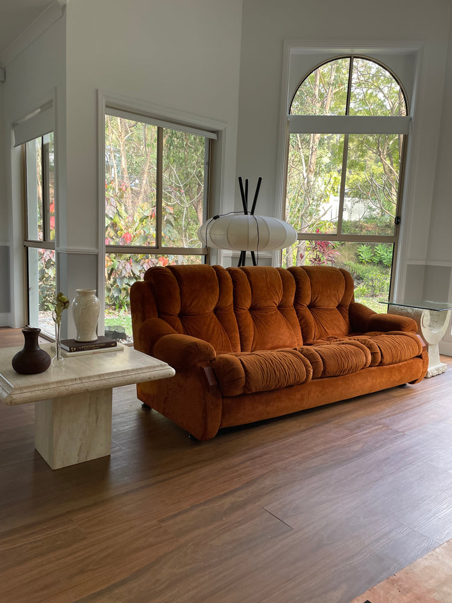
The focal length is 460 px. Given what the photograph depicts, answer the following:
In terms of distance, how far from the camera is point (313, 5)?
4.96 m

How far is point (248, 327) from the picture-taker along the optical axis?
3320mm

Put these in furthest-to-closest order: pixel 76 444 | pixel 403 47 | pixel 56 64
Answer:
pixel 403 47 → pixel 56 64 → pixel 76 444

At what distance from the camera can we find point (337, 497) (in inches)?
81.0

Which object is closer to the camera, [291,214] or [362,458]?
[362,458]

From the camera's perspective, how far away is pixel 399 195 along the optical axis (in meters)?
5.16

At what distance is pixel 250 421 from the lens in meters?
2.67

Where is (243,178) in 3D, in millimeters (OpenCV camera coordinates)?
(202, -1393, 5234)

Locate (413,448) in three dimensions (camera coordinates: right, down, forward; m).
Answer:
(1.05, 0.83, 2.58)

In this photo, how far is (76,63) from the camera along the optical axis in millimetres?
3820

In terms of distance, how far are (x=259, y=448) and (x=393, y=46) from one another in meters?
4.52

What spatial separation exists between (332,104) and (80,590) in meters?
5.03

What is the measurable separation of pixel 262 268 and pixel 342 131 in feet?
7.80

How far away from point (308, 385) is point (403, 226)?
9.69 feet

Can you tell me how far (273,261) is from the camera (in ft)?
17.3

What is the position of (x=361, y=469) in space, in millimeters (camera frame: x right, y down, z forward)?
(684, 844, 2318)

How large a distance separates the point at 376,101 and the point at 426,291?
217cm

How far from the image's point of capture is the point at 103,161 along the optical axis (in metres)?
4.07

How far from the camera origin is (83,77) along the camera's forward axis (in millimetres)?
3875

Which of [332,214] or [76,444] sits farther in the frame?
[332,214]

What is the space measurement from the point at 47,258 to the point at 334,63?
373 cm

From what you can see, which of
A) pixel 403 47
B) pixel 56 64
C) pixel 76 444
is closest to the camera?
pixel 76 444
